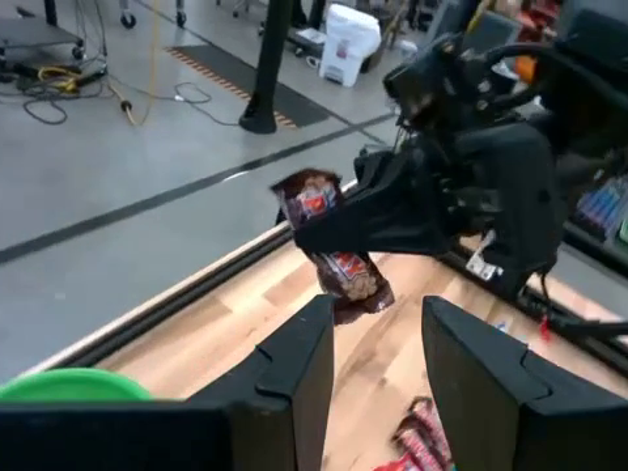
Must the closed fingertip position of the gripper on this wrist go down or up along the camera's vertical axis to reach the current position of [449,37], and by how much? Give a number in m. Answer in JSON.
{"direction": "up", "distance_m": 0.126}

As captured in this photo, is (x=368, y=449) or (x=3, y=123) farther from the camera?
(x=3, y=123)

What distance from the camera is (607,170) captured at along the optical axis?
0.807 feet

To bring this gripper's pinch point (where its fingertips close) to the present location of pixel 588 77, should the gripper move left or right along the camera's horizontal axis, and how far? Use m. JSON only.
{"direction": "right", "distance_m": 0.124}

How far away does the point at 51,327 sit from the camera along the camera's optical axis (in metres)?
1.47

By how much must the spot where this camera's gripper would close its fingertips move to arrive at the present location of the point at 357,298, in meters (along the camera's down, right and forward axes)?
(0.015, 0.007, 0.126)

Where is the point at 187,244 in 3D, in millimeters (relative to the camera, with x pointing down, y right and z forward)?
(39, -562, 1939)

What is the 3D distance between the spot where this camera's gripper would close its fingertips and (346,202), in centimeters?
13.1

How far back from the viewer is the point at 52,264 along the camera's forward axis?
1679 mm

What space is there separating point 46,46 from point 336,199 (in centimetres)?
339.4

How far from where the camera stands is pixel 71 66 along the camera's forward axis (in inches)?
113.49

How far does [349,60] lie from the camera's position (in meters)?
3.93

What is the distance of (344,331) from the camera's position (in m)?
0.64

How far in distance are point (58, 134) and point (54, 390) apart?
2.40 m

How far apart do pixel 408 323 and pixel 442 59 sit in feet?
1.74

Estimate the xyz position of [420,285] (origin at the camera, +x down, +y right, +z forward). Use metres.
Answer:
(0.092, 0.196, 0.766)

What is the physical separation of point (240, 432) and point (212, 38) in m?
4.59

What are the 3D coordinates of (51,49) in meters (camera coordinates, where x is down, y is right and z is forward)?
(-1.260, -1.767, 2.967)

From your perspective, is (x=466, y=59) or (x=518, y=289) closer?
(x=466, y=59)

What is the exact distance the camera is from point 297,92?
3.67 m

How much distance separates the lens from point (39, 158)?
2.15 meters

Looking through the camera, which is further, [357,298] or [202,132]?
[202,132]

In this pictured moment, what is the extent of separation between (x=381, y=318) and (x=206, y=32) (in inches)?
167.59

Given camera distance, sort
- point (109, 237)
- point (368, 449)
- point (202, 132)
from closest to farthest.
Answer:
point (368, 449)
point (109, 237)
point (202, 132)

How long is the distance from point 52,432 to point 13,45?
343.6 cm

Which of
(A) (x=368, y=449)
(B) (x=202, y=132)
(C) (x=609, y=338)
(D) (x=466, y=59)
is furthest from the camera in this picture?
(B) (x=202, y=132)

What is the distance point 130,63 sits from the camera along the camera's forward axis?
10.601ft
